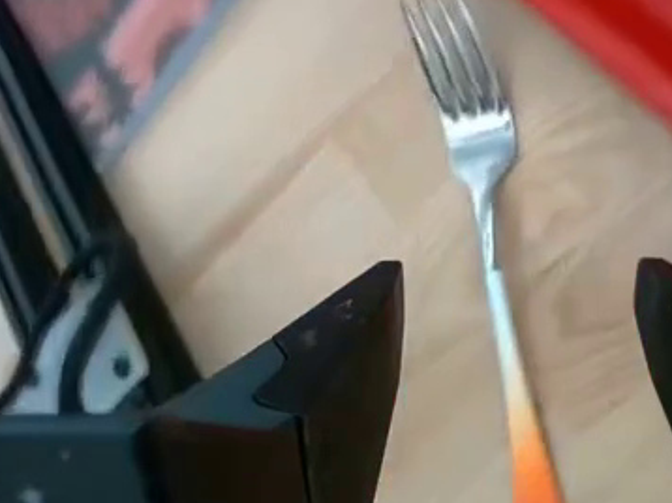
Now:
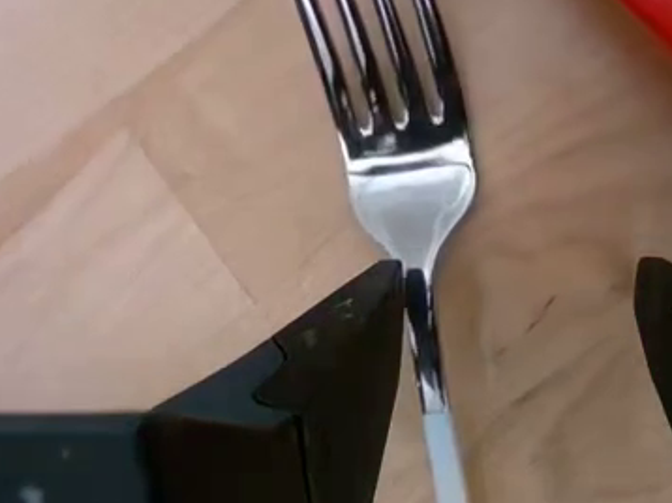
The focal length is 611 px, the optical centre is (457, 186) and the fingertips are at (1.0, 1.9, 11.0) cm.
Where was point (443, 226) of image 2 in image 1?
[498, 168]
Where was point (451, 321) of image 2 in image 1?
[501, 226]
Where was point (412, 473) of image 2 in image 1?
[479, 328]
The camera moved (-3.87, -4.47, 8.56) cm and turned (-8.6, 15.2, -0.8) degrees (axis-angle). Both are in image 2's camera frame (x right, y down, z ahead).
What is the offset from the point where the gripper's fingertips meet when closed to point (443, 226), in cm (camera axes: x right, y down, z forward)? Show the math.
Match in image 1: (498, 168)
Lens distortion: small
Corrected for the turn = (498, 168) rotated by (8.6, -15.2, 0.8) degrees = (334, 73)
Parallax in y = 73 - 226 = -153 px
Pixels from centre = 73 - 186 = -113 px
Depth = (focal length × move down - pixels from centre × move ahead) / parallax = (611 × (-4.47) - (-113) × 8.56) / (-153) = (-2731.17 - (-967.28)) / (-153) = -1763.89 / (-153) = 11.5 cm
Right of the camera = (x - centre x) × depth / focal length = (443 - 457) × 11.5 / 611 = -0.3 cm
Down from the camera = (y - centre y) × depth / focal length = (226 - 186) × 11.5 / 611 = 0.8 cm
Offset = (right, down, depth) - fingertips = (-0.3, 0.8, 11.5) - (1.0, 1.9, 11.0) = (-1.3, -1.1, 0.5) cm
Is that point where the fingertips would close? maybe
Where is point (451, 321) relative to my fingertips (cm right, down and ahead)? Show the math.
Match in image 1: (501, 226)
Lens distortion: small
Corrected for the turn = (501, 226) rotated by (8.6, -15.2, 0.8) degrees = (337, 133)
Parallax in y = 133 - 321 = -188 px
Pixels from centre = 133 - 186 = -53 px
Depth = (focal length × move down - pixels from centre × move ahead) / parallax = (611 × (-4.47) - (-53) × 8.56) / (-188) = (-2731.17 - (-453.68)) / (-188) = -2277.49 / (-188) = 12.1 cm
Right of the camera = (x - centre x) × depth / focal length = (451 - 457) × 12.1 / 611 = -0.1 cm
Down from the camera = (y - centre y) × depth / focal length = (321 - 186) × 12.1 / 611 = 2.7 cm
Offset = (right, down, depth) - fingertips = (-0.1, 2.7, 12.1) - (1.0, 1.9, 11.0) = (-1.1, 0.8, 1.1) cm
Is that point where the fingertips would close? maybe
